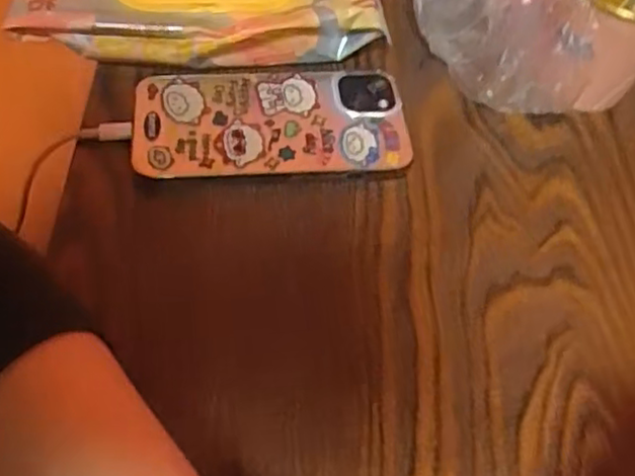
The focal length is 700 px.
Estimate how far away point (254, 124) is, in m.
0.381
